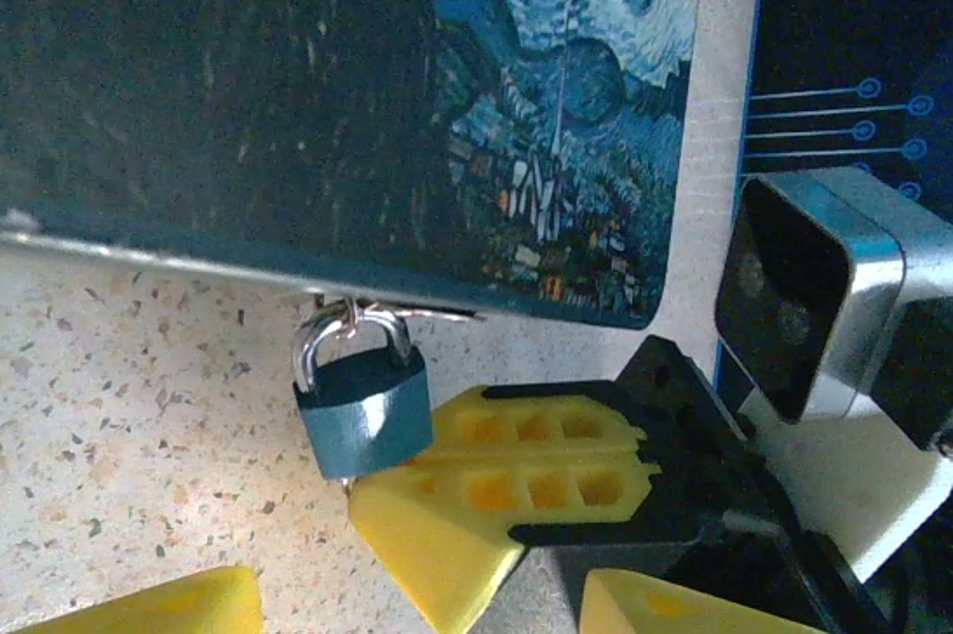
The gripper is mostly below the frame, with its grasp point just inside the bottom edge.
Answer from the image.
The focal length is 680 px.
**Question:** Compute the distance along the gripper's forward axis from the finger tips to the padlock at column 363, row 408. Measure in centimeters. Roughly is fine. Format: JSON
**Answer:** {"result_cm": 4}

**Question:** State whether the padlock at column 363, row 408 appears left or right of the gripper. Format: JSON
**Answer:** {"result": "left"}

